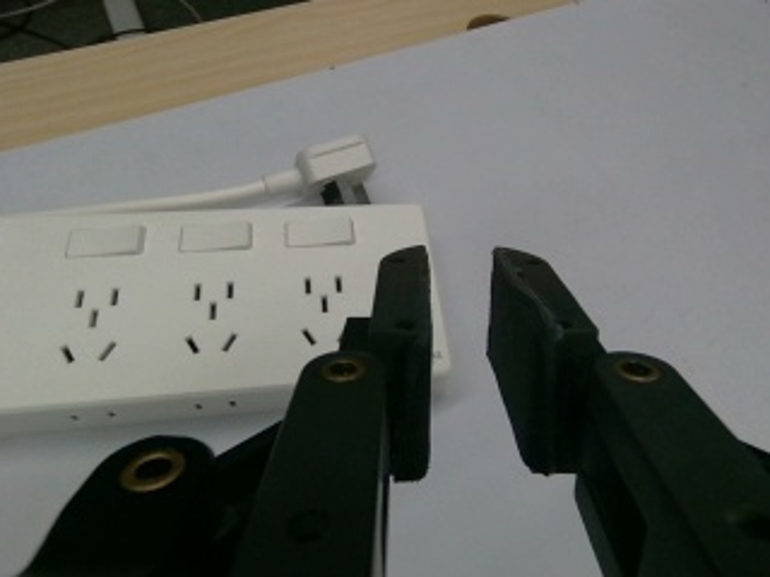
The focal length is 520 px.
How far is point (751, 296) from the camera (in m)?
0.274
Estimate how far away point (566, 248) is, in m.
0.273
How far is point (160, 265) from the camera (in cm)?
21.3
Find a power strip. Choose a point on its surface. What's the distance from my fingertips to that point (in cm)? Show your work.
Where the fingertips would meet: pixel (470, 298), depth ≈ 11.2 cm
Power strip: pixel (102, 318), depth ≈ 19.9 cm
Forward = object depth - fingertip depth = 19.9 - 11.2 = 8.7 cm
Right of the fingertips ≈ -13.3 cm
Down from the fingertips ≈ 0.9 cm
Distance = sqrt(forward^2 + right^2 + down^2) = sqrt(8.7^2 + (-13.3)^2 + 0.9^2) = 15.9 cm
